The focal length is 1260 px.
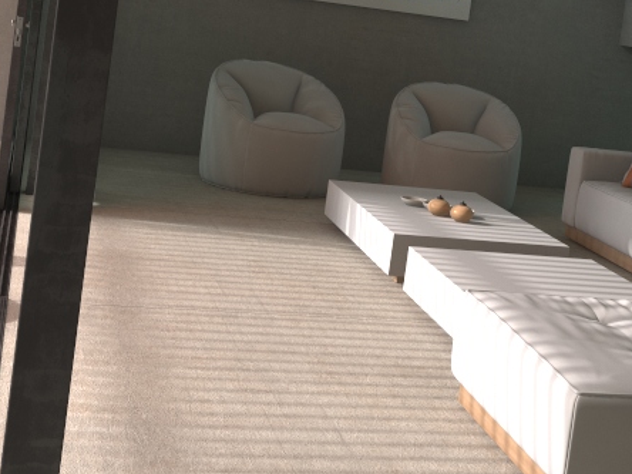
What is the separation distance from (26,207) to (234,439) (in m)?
3.28

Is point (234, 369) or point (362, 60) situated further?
point (362, 60)

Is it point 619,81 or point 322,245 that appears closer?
point 322,245

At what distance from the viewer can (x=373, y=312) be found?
17.9ft

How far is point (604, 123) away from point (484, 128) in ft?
6.00

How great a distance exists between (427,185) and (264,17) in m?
1.98

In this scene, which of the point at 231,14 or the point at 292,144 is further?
the point at 231,14

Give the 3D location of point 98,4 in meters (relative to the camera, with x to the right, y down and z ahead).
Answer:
(-0.46, -0.49, 2.69)

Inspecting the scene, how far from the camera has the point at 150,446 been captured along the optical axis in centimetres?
373

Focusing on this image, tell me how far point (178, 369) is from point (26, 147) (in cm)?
466

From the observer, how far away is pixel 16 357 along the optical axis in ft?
9.28

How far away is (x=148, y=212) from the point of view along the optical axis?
701 cm

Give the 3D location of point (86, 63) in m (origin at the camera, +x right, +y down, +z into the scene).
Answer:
(-0.49, -0.37, 2.71)

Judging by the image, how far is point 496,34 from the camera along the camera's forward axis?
9.55m

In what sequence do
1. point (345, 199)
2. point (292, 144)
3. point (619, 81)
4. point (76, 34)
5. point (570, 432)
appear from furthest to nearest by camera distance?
point (619, 81), point (292, 144), point (345, 199), point (570, 432), point (76, 34)

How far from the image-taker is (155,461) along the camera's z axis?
11.9 feet

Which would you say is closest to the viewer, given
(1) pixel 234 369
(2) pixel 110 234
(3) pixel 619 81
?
(1) pixel 234 369

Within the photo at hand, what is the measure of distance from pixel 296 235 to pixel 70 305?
4.08 metres

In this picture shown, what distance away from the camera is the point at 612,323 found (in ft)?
13.5

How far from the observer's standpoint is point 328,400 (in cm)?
428

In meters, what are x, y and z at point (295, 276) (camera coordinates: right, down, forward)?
(-0.09, 0.18, 5.94)

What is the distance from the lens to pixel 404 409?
4277 millimetres

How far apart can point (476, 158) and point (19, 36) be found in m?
3.04
